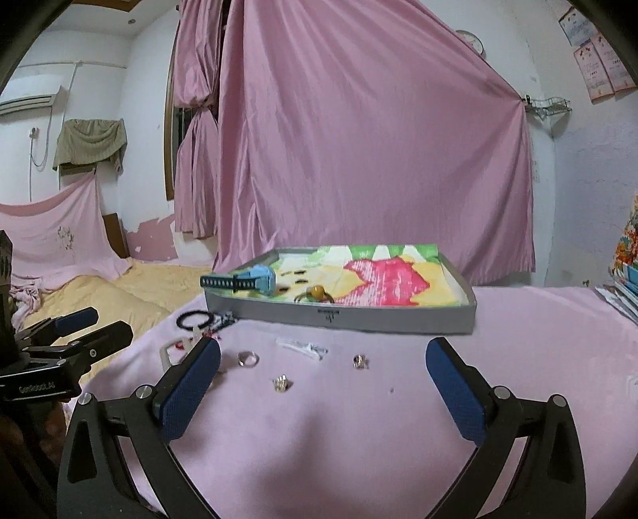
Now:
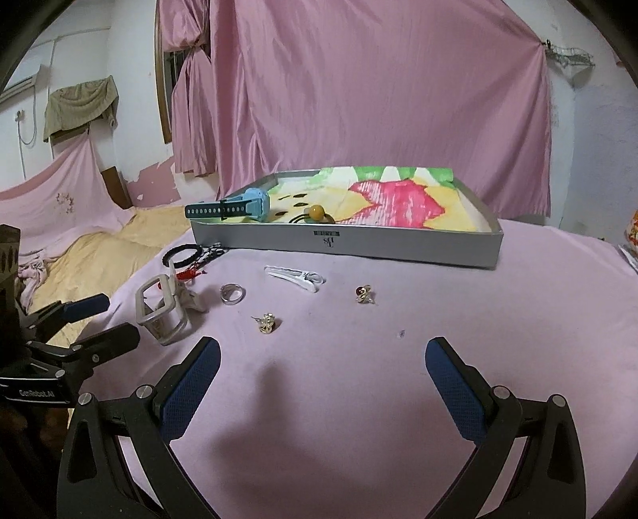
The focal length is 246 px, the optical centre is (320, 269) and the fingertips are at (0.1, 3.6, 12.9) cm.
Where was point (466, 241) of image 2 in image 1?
[446, 313]
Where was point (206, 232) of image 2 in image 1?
[219, 302]
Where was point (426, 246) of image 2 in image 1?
[412, 320]
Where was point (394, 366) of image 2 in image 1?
[387, 415]
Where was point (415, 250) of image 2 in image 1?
[402, 324]
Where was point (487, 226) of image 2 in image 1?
[465, 297]
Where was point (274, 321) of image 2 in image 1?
[287, 383]
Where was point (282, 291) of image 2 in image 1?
[292, 359]
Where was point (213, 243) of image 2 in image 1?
[225, 312]
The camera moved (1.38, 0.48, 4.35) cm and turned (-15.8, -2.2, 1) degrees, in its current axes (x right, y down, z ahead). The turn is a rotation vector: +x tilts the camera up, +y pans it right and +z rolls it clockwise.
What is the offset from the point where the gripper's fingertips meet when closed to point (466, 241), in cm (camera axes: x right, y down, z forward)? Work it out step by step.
In image 1: (446, 313)
Lens distortion: too large to triangulate
Estimated depth ≈ 18.3 cm
Right of the camera ≈ 12.5 cm
Down from the camera ≈ -2.4 cm
From the fingertips = (right, down, depth) − fingertips = (12.5, -2.4, 18.3) − (0.1, 3.6, 12.9) = (12.4, -6.0, 5.4) cm
Would closing now pinch that exact spot? no
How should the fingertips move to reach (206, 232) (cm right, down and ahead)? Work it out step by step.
In image 1: (219, 302)
Lens distortion: too large to triangulate
Estimated depth ≈ 26.5 cm
Right of the camera ≈ -13.5 cm
Down from the camera ≈ -4.4 cm
From the fingertips = (right, down, depth) − fingertips = (-13.5, -4.4, 26.5) − (0.1, 3.6, 12.9) = (-13.6, -8.0, 13.6) cm
Would closing now pinch that exact spot? no
